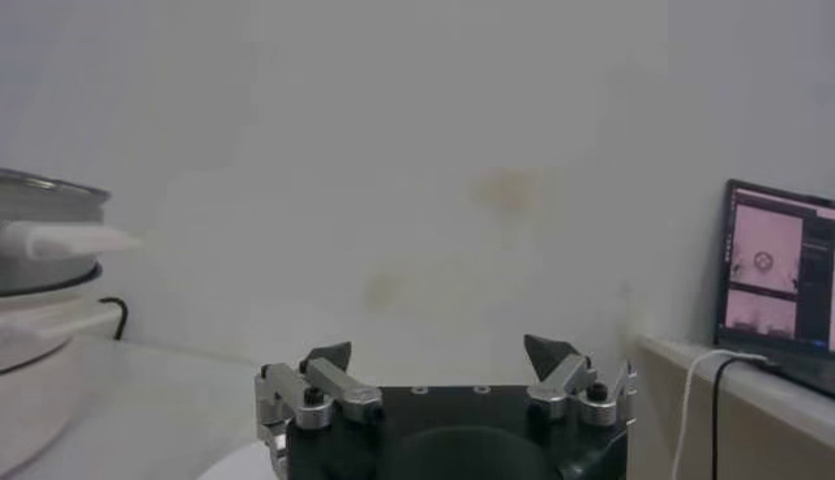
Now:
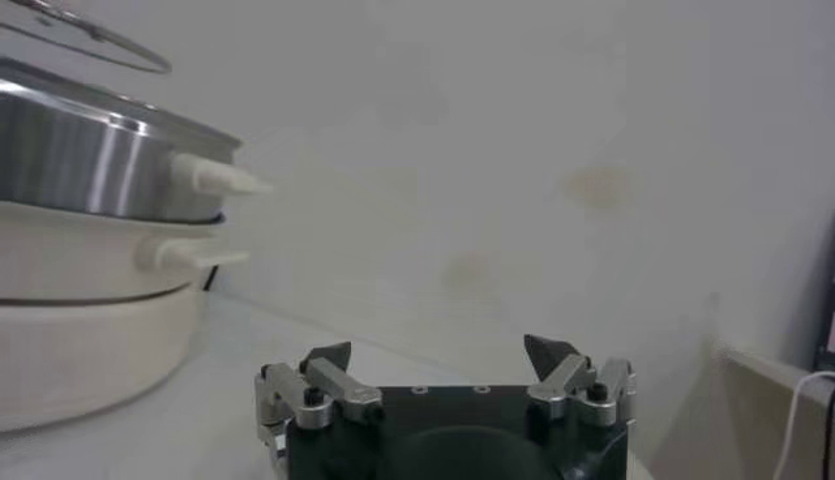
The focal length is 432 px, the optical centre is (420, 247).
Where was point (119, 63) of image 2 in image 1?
out of view
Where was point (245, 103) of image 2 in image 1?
[140, 141]
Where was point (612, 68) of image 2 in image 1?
[504, 77]
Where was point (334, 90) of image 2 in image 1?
[231, 120]
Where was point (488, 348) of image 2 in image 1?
[413, 362]
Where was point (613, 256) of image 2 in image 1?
[525, 258]
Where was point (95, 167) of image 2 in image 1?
out of view
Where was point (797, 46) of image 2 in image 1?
[671, 44]
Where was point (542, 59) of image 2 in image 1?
[435, 73]
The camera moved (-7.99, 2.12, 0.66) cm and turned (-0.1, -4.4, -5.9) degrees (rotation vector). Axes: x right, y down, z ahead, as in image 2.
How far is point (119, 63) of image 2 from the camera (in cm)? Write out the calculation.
Same point in image 1: out of view, so can't triangulate
Estimated depth ≈ 63.6 cm
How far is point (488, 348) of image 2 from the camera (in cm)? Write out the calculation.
Same point in image 1: (413, 362)
Lens distortion: small
Without the rotation = (413, 362) rotated by (0.1, 4.4, 5.9) degrees = (434, 362)
Parallax in x = 434 - 488 = -54 px
Pixels from centre = 434 - 420 = 14 px
Depth = (focal length · move right - pixels from centre · move ahead) / parallax = (432 · (-7.99) - 14 · 0.66) / (-54) = (-3451.68 - 9.24) / (-54) = -3460.92 / (-54) = 64.1 cm
